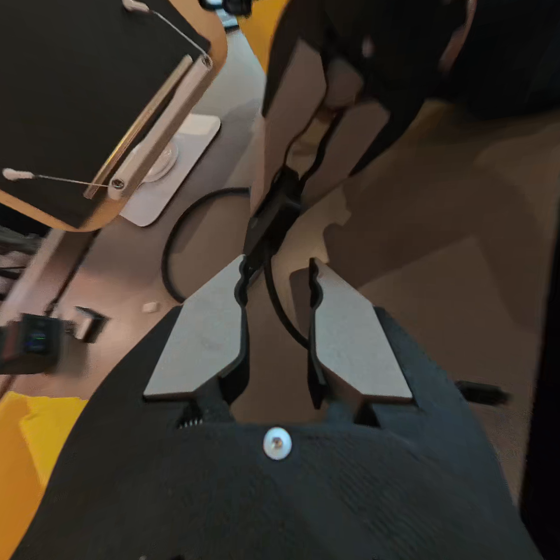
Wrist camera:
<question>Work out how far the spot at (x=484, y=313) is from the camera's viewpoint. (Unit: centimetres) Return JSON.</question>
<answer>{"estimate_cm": 17.6}</answer>
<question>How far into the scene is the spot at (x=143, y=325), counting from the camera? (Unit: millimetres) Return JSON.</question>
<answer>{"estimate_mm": 304}</answer>
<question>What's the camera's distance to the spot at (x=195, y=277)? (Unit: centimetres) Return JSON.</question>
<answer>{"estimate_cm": 29.8}</answer>
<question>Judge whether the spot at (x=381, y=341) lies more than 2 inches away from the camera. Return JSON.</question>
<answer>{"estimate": true}</answer>
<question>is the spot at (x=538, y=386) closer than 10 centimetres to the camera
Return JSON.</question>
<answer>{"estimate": false}</answer>
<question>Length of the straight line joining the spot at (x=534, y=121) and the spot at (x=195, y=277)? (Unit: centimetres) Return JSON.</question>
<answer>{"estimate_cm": 37.3}</answer>
